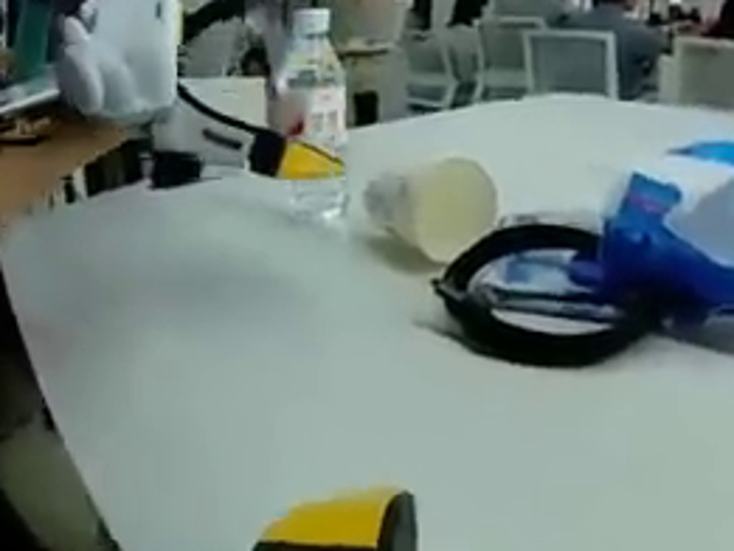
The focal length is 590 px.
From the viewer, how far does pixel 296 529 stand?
0.101 metres

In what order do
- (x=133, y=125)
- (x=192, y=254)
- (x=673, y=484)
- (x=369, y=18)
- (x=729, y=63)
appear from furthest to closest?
(x=369, y=18) > (x=729, y=63) > (x=192, y=254) > (x=133, y=125) > (x=673, y=484)

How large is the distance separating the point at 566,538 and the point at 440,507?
0.157 feet

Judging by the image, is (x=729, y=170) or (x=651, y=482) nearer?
(x=651, y=482)

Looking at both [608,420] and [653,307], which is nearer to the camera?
[608,420]

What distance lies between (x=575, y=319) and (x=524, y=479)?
5.13 inches

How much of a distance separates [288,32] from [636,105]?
899 mm

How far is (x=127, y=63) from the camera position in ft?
0.946

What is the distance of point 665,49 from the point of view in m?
2.560

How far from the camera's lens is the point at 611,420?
0.772 ft

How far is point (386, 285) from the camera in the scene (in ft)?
1.287

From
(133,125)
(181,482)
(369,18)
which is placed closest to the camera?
(181,482)

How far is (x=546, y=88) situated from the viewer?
283.1cm

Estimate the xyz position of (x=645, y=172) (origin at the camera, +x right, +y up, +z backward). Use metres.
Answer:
(0.162, 0.061, -0.317)

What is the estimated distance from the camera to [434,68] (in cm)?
368.2

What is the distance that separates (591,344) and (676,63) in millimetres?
2652

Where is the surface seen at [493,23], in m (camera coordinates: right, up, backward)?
(0.638, 1.408, -3.070)

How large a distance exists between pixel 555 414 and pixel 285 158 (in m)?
0.231

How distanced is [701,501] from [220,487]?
0.188 metres

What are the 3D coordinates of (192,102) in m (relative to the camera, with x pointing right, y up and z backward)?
(-0.118, 0.103, -0.357)

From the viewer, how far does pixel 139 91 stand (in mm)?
304

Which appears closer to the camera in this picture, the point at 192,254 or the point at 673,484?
the point at 673,484

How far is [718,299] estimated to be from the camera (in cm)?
26.9
